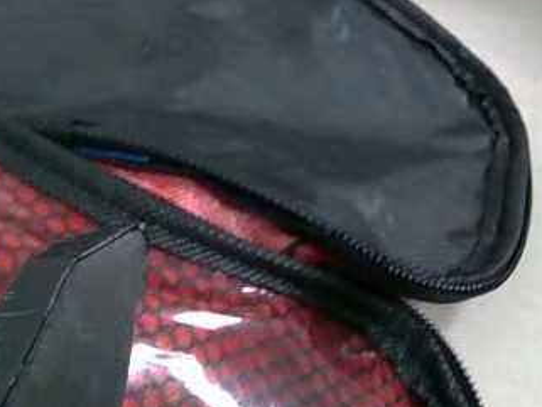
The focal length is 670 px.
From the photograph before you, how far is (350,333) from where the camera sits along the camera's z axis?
4.96 inches

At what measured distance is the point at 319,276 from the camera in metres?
0.12

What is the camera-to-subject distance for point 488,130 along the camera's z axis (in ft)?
0.62

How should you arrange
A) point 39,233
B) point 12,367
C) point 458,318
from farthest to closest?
point 458,318
point 39,233
point 12,367

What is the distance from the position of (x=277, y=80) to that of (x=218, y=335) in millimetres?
85

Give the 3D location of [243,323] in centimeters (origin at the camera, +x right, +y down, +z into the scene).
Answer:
(-0.5, 2.1, 12.1)

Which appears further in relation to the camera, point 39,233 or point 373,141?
point 373,141

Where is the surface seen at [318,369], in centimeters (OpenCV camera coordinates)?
(0.9, 3.0, 12.1)

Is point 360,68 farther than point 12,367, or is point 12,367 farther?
point 360,68

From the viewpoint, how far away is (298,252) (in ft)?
0.42

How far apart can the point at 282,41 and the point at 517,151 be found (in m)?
0.07

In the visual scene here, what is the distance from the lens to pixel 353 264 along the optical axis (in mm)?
125

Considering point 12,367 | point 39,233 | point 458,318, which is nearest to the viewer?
point 12,367

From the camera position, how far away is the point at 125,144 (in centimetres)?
12.7

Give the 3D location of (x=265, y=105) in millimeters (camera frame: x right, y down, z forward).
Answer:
(-1, -26, 172)

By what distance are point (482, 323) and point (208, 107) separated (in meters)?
0.08

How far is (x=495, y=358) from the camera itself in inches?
5.94

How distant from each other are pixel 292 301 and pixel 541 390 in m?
0.07

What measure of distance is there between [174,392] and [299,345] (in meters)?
0.02

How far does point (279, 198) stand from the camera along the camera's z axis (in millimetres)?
126

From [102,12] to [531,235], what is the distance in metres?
0.13

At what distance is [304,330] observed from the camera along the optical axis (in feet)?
0.41
